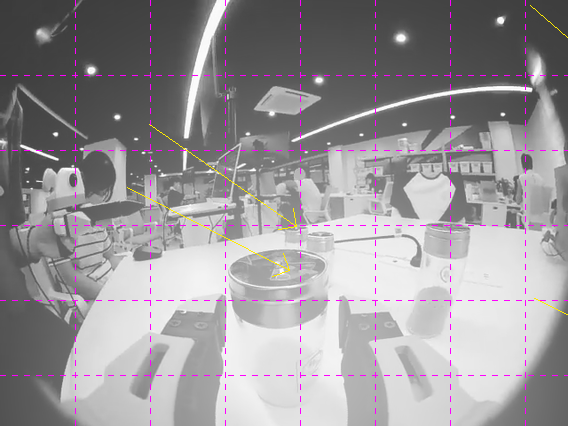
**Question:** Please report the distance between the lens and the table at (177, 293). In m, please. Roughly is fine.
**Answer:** 0.3 m

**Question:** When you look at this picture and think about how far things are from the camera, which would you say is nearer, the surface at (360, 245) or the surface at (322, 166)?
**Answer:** The surface at (360, 245)

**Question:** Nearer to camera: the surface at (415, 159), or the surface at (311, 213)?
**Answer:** The surface at (311, 213)

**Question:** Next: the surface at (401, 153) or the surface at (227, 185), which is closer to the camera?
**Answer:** The surface at (227, 185)

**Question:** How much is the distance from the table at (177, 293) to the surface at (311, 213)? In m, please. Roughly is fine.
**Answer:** 2.2 m

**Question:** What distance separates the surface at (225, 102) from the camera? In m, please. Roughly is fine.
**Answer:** 0.8 m

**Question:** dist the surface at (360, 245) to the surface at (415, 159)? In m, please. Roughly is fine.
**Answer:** 4.9 m

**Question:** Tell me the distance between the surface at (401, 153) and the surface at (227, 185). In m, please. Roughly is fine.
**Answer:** 4.9 m

